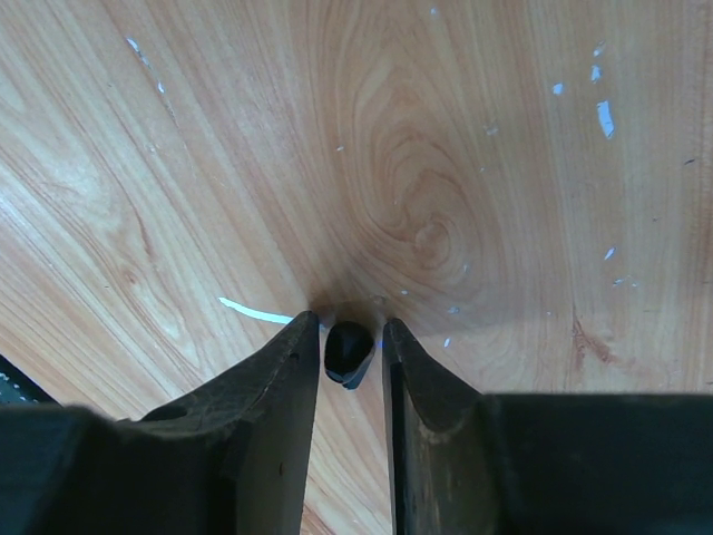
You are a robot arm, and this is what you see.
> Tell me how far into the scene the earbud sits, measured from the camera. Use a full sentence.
Relative to the camera, the earbud sits at a depth of 14.6 cm.
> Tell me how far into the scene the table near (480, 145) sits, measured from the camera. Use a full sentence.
Relative to the camera, the table sits at a depth of 11.0 cm.
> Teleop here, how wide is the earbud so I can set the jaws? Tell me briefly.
The true width of the earbud is 1.6 cm.
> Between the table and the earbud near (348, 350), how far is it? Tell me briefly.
From the earbud to the table it is 7.2 cm.
